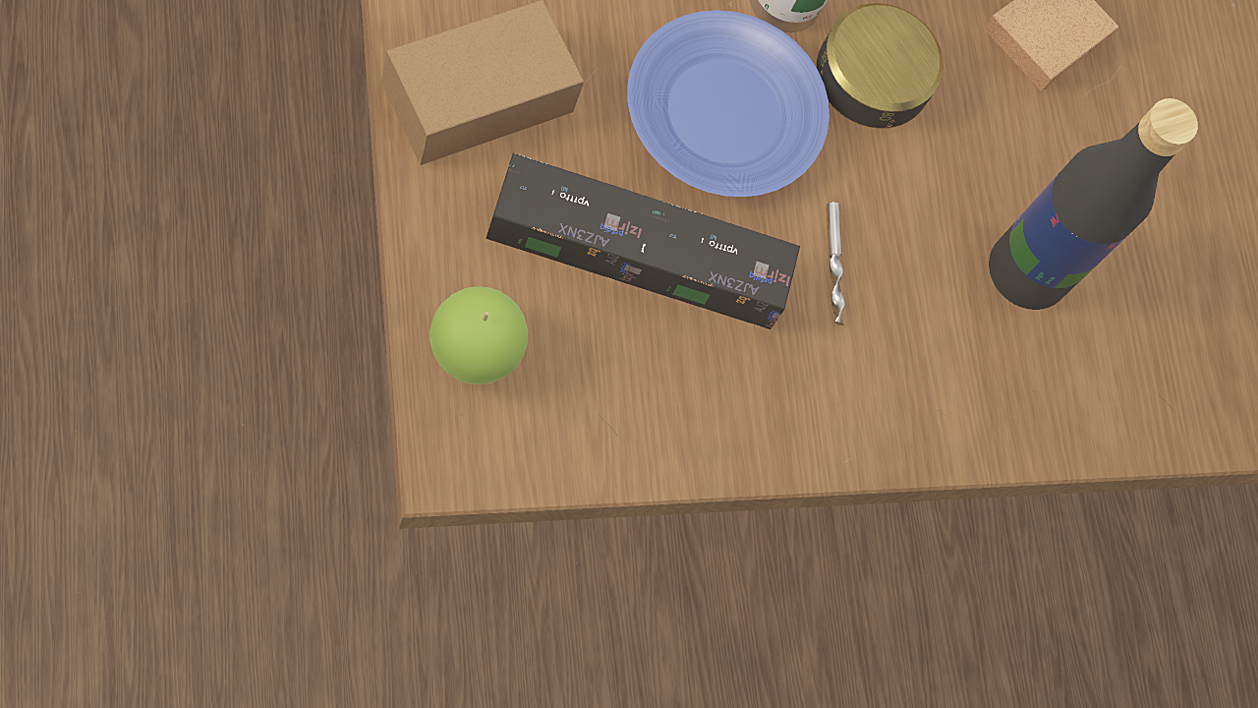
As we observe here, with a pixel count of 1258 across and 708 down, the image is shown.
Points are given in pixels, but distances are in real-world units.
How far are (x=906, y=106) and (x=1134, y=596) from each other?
3.635 ft

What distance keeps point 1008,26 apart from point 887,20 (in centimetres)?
9.8

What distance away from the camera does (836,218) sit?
1.397 m

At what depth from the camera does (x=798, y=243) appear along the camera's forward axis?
139.6cm

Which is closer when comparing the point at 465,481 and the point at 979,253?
the point at 465,481

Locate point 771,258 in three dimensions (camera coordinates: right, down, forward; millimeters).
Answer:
(94, -63, 1345)

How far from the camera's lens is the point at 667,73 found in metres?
1.413

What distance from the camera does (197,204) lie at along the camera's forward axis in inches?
90.23

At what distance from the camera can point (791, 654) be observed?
2.243 meters

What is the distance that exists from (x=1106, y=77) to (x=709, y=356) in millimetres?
385

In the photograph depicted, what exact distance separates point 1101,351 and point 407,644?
99.0cm

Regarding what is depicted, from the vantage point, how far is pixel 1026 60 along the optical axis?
1.468 metres

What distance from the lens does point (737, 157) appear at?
4.610 ft

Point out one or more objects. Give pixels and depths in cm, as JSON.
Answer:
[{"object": "plate", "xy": [728, 103], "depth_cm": 141.9}, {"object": "can", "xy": [880, 65], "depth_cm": 141.7}]

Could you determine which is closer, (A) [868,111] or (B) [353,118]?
(A) [868,111]

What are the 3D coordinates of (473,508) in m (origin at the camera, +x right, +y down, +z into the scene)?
(-0.098, 0.098, 1.286)

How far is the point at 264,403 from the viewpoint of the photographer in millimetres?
2226

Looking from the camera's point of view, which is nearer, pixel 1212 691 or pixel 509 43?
pixel 509 43
